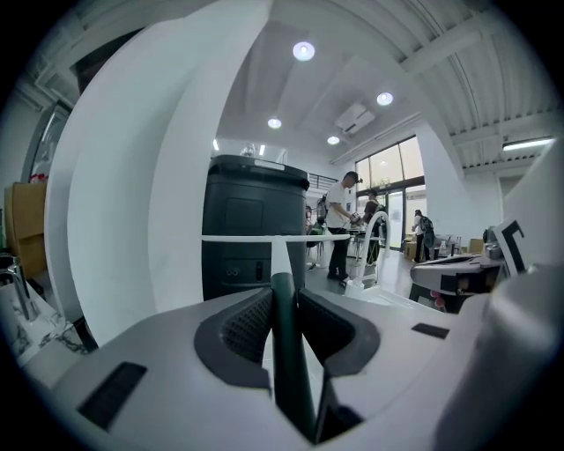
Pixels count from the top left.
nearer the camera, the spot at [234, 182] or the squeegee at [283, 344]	the squeegee at [283, 344]
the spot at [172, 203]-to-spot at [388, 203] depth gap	4.68 m
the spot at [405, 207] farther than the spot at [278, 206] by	3.50 m
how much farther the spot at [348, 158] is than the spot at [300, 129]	0.95 m
